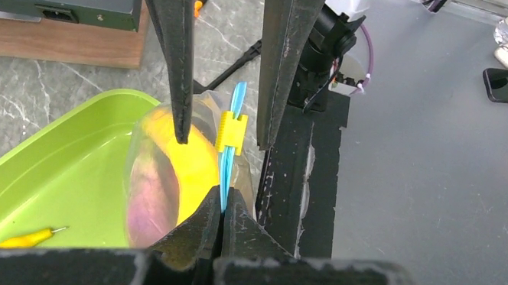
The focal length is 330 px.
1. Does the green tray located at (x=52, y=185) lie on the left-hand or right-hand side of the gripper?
Left.
